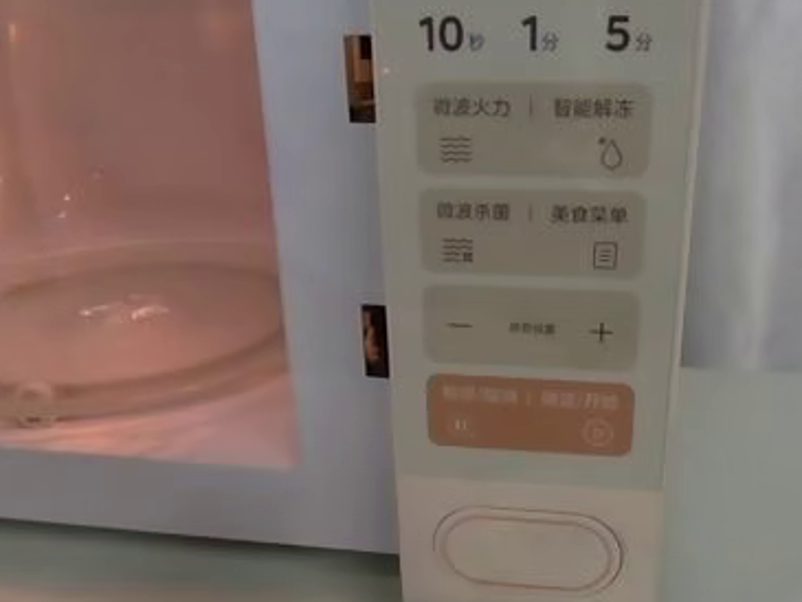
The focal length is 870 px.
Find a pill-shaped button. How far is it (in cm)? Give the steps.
Position in the image: (532, 552)
Edge pixels: (435, 543), (619, 556)
Apparent span = sqrt((619 - 435)^2 + (556 - 543)^2) = 184 px
Real span: about 5.6 cm
Depth = focal length * real span / apparent span = 870 * 5.6 / 184 = 26.5 cm
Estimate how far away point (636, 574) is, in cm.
26.3
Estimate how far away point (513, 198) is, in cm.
22.2
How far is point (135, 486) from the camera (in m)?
0.312
